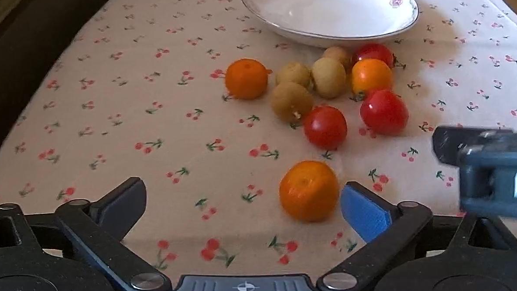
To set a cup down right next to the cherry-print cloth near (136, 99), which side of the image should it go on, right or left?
left
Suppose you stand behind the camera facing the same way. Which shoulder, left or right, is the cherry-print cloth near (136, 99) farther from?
right
